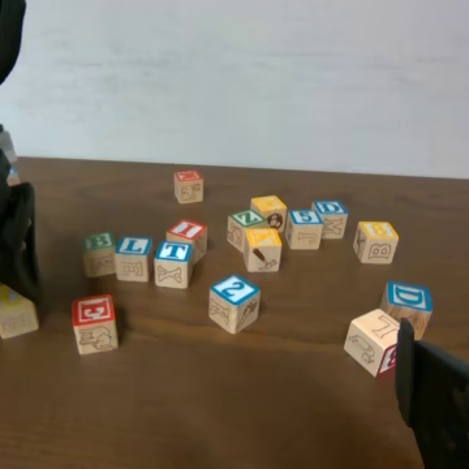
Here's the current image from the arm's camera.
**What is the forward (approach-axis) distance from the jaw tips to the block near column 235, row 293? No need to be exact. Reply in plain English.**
Measured along the approach axis, the fingertips are short of the block near column 235, row 293 by 207 mm.

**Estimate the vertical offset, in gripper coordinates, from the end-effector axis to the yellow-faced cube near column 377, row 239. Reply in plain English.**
The TCP, moving up or down in the gripper's own frame to center on the yellow-faced cube near column 377, row 239, needs to go 101 mm down.

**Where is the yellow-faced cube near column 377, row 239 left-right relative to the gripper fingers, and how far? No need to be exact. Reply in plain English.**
Centering the tool tip on the yellow-faced cube near column 377, row 239 calls for a sideways translation of 184 mm to the right.

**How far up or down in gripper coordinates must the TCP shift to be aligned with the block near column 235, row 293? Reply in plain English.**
The up/down offset of the block near column 235, row 293 from the tool axis, in the gripper's frame, is 108 mm down.

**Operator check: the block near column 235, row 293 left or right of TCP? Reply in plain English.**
To line up with the block near column 235, row 293, the gripper must shift right.

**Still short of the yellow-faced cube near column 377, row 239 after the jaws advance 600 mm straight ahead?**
nope

